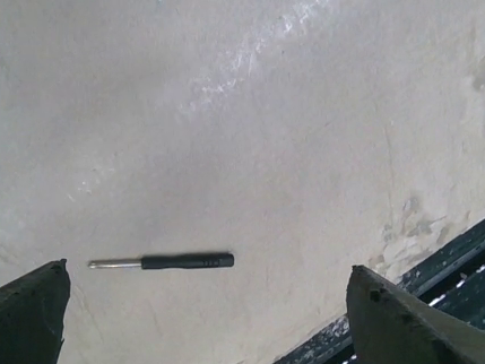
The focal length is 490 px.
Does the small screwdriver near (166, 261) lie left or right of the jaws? Left
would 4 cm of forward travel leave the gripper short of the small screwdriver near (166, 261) Yes
